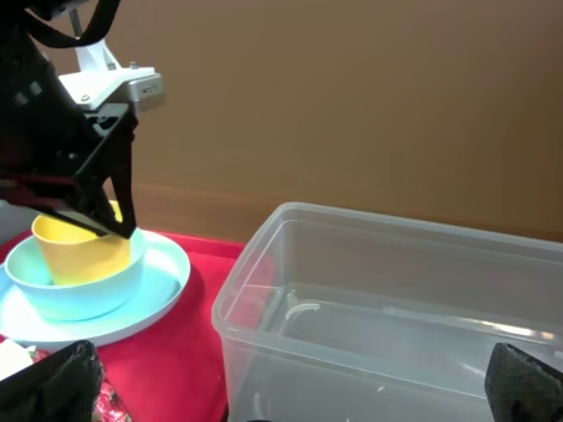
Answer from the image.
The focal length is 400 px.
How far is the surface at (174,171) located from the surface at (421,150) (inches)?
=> Looks like 13.3 inches.
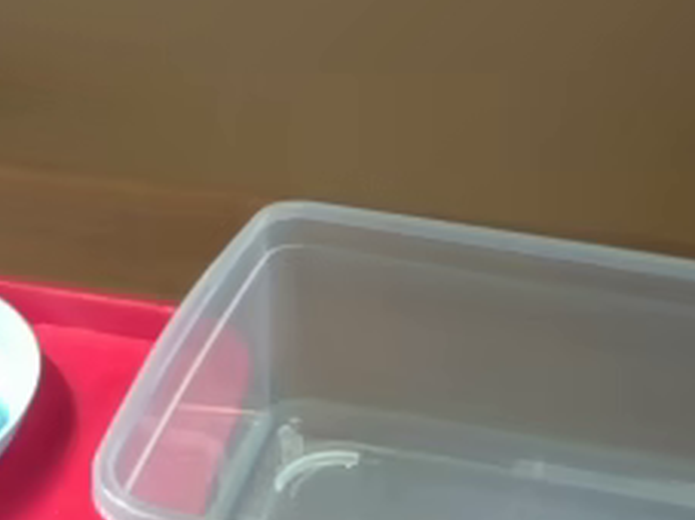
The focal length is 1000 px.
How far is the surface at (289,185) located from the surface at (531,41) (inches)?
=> Looks like 6.3 inches.
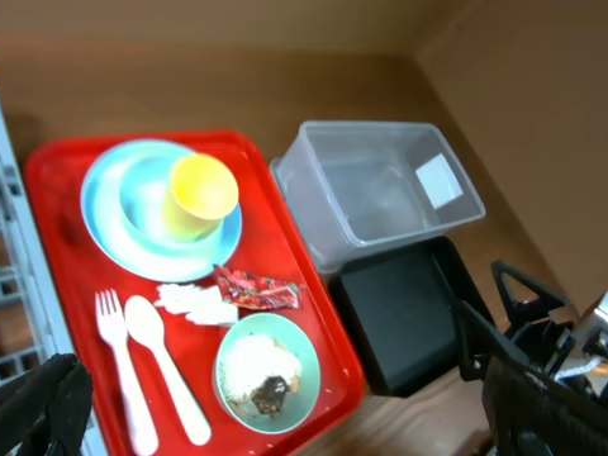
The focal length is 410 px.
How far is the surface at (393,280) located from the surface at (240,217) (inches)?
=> Looks like 10.5 inches.
